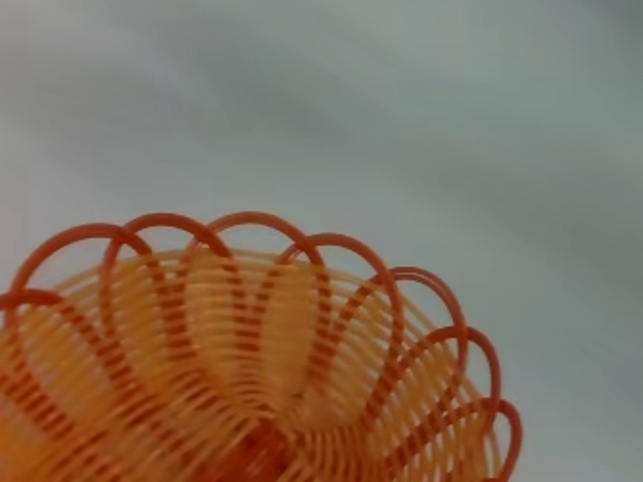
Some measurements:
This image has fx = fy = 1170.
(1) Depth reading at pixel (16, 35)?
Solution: 48.6 centimetres
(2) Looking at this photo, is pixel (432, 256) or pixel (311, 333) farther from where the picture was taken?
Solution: pixel (432, 256)
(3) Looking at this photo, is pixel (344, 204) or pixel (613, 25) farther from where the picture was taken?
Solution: pixel (613, 25)
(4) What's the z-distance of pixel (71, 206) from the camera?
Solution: 40.4 centimetres
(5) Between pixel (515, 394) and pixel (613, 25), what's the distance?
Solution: 39.2 centimetres
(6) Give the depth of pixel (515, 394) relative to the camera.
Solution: 39.0 centimetres
